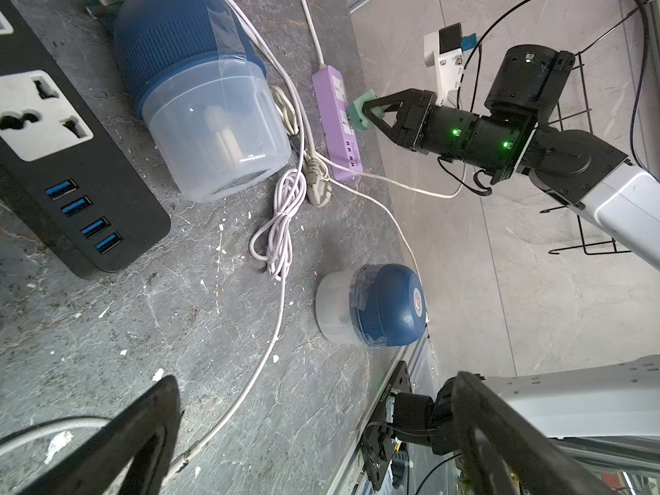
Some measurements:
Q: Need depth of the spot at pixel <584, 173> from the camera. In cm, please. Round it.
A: 30
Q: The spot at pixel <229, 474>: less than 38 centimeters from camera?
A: Yes
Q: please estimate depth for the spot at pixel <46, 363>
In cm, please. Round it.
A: 14
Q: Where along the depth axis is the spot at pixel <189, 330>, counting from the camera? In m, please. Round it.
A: 0.20
